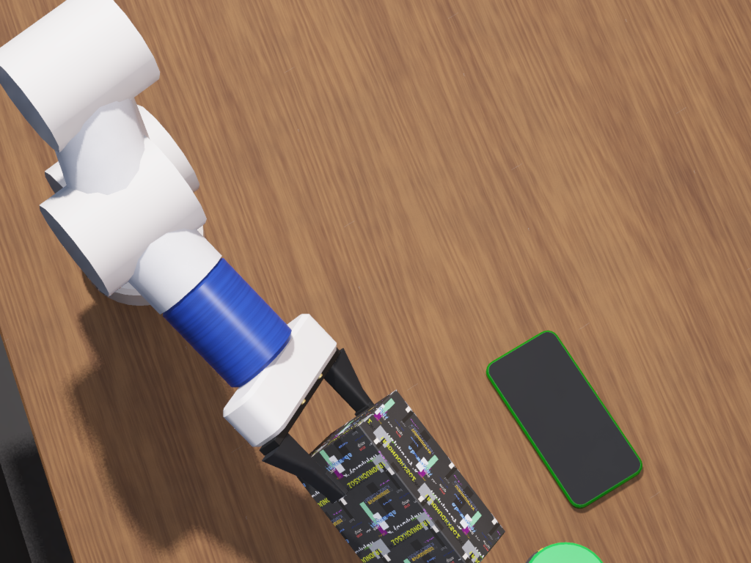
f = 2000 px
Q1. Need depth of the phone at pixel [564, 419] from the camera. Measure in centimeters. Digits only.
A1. 164

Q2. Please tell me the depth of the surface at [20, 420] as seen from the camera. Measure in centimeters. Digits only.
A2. 240

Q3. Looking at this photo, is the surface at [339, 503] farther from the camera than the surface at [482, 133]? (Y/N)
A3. N

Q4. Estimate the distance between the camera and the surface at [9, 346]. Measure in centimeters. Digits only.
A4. 167

